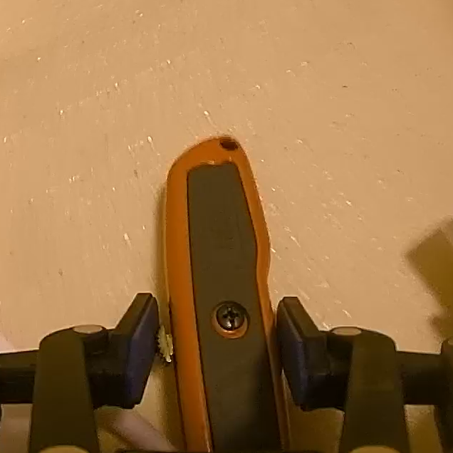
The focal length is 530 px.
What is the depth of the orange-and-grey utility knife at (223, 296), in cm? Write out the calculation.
True size ≈ 2.9 cm
Endpoints: (167, 302), (268, 292)
Apparent size = √((268 - 167)² + (302 - 292)²) = 101 px
Distance from the camera = focal length · true size / apparent size = 530 · 2.9 / 101 = 15.2 cm
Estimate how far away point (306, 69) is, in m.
0.231
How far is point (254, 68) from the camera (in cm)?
23.0
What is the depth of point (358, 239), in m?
0.191
